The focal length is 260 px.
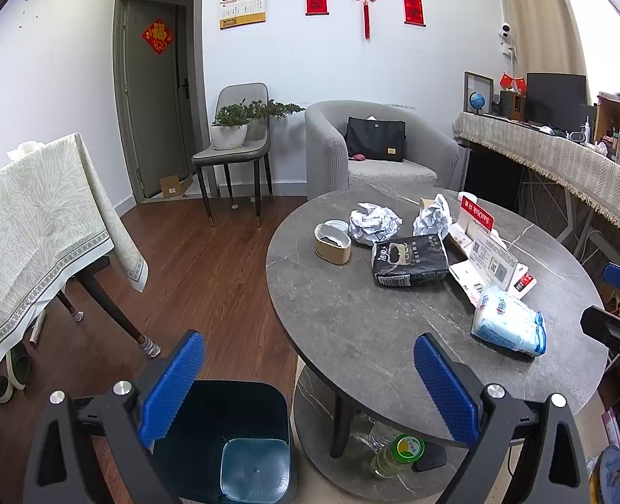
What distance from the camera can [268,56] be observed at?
135.2cm

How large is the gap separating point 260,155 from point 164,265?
2.487 feet

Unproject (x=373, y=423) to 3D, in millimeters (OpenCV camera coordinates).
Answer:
(133, 356, 455)

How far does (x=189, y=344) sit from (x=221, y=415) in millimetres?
512

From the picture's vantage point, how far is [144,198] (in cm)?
208.7

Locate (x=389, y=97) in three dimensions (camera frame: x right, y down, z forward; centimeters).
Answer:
(51.5, -100.3, 144.7)

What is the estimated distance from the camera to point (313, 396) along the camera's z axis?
52.1cm

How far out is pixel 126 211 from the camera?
6.222ft

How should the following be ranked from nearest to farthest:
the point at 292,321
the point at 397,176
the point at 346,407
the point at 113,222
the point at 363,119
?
the point at 292,321
the point at 346,407
the point at 113,222
the point at 397,176
the point at 363,119

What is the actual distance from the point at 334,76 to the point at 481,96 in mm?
985

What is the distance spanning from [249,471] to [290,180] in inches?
67.61

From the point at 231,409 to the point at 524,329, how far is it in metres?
0.524

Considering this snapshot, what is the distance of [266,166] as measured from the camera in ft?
5.482

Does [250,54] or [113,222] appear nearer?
[113,222]

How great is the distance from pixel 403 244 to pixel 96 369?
1048 millimetres

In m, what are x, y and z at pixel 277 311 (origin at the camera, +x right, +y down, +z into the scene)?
(-0.028, 0.051, 0.223)

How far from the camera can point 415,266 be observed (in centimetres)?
23.3

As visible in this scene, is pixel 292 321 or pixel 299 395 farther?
pixel 299 395

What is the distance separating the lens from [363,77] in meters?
1.392

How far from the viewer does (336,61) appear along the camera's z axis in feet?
4.419

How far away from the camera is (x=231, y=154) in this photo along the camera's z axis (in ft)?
4.203

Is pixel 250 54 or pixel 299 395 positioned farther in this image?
pixel 250 54

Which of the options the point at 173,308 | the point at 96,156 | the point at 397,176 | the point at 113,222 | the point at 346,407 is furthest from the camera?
the point at 96,156
